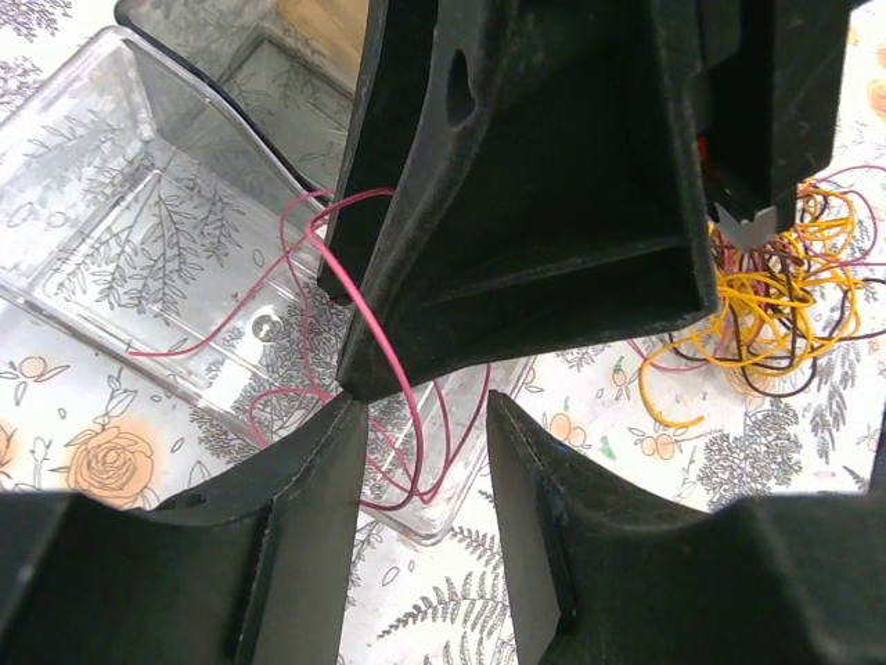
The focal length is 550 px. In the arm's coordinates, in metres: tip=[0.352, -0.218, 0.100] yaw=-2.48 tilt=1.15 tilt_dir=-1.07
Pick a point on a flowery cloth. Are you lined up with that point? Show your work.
Flowery cloth: pixel (422, 603)
Spot straight below the gripper: (363, 426)
Gap right in the image ~ 0.027 m
Gap up in the image ~ -0.069 m
Image right, in the arm's axes = (cos(yaw), sin(yaw)) = (cos(-2.48), sin(-2.48)) = (-0.789, -0.614)
Image up, in the arm's axes = (-sin(yaw), cos(yaw)) = (0.614, -0.789)
Move = gap right * image right + gap up * image up = 0.027 * (-0.789, -0.614) + (-0.069) * (0.614, -0.789) = (-0.064, 0.038) m
Goal = tip + move = (0.352, -0.218) + (-0.064, 0.038) = (0.288, -0.180) m
Distance to move = sqrt((-0.064)**2 + 0.038**2) = 0.074 m
Lined up (within 0.02 m)? 0.074 >= 0.02, so no
